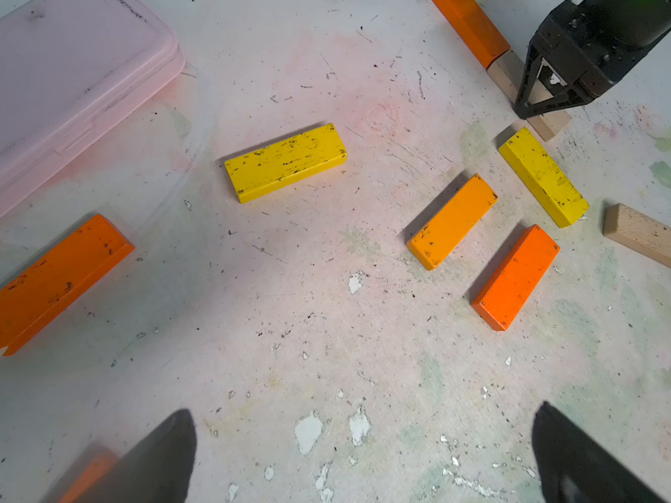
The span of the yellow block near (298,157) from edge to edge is 0.032 m.
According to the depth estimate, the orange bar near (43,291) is 0.210 m from the camera.
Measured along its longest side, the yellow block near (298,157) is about 0.086 m.
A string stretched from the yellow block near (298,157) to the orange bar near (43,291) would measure 0.176 m.
